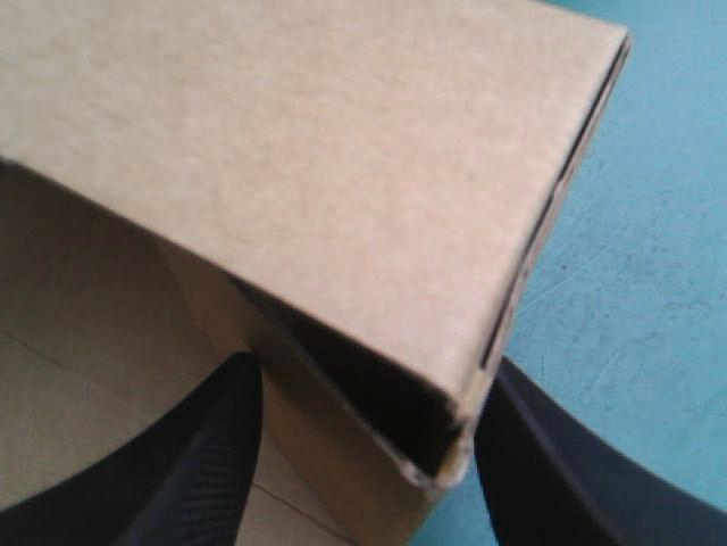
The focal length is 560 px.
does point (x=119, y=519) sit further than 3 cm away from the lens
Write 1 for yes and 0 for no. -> 1
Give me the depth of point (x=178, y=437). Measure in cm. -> About 8.5 cm.
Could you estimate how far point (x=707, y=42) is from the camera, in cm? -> The depth is 35.9 cm.
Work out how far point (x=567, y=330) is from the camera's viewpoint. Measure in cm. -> The depth is 27.5 cm.
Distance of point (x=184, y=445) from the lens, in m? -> Looks like 0.082 m.
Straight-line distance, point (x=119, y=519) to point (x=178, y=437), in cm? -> ~2.2 cm
